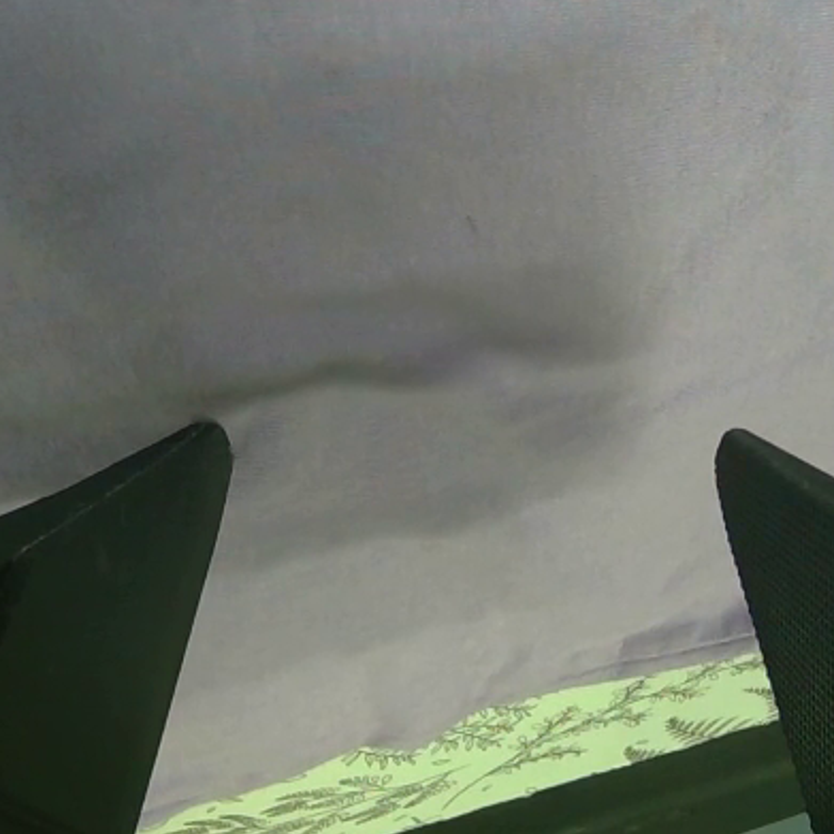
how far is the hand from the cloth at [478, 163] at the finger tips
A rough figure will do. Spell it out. five centimetres
